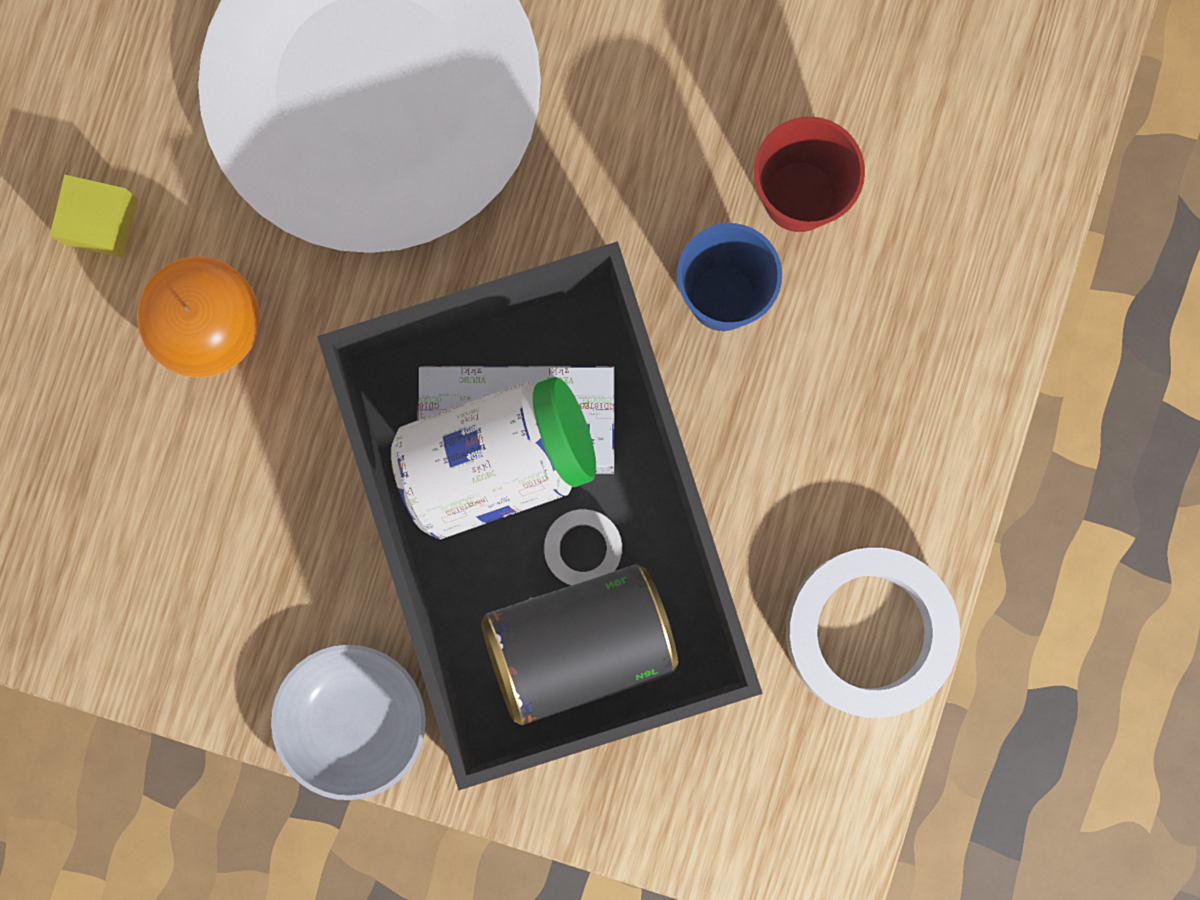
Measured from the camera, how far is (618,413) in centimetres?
171.4

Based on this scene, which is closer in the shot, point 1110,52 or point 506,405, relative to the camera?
point 506,405

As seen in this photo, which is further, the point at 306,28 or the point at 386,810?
the point at 386,810

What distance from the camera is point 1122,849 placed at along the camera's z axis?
231.4 cm

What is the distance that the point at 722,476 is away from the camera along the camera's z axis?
5.620ft

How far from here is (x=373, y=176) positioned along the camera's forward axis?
1.725 metres

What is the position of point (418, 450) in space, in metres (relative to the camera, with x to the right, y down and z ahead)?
(-0.112, 0.000, 1.567)

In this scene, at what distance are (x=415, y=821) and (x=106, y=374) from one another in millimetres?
737

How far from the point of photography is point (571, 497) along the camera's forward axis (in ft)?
5.611

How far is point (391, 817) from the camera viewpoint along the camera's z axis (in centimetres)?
232.4

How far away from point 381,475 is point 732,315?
262mm

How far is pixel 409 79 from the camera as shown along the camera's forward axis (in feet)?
5.674

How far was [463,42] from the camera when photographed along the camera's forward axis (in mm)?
1730

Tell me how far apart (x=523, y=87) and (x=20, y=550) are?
46.3cm

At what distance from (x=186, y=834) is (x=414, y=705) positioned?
712 millimetres

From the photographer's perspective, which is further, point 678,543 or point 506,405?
point 678,543

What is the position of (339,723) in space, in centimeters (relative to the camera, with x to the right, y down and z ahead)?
(-17.5, 18.4, 170.1)
